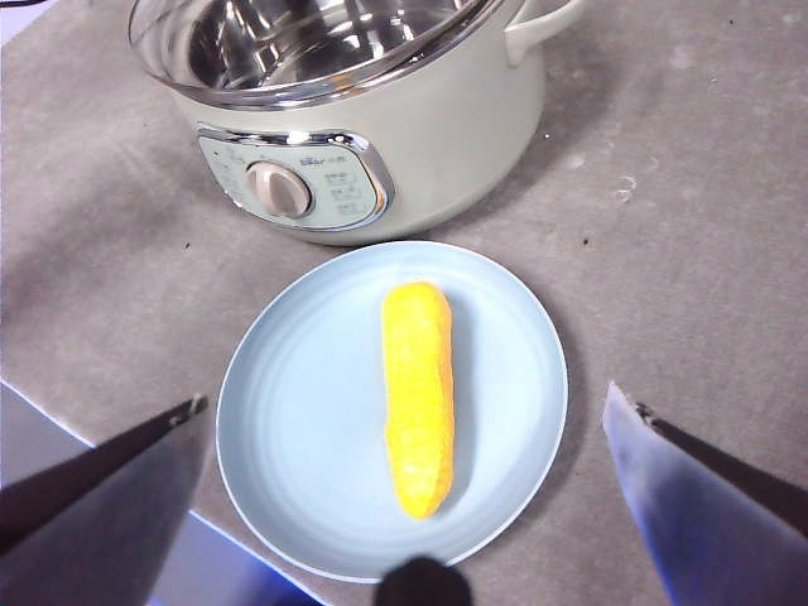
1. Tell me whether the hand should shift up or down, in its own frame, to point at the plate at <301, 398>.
down
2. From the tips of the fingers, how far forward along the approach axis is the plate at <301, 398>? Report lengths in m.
0.188 metres
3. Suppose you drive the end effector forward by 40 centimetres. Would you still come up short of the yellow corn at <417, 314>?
no
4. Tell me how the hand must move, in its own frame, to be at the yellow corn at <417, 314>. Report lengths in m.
right 0.002 metres; down 0.050 metres; forward 0.180 metres
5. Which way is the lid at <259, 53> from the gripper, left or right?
left
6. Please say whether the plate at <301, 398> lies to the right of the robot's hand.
no
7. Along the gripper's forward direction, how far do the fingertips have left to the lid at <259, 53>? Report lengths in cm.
36.7 centimetres
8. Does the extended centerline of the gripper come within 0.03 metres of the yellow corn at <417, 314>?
no
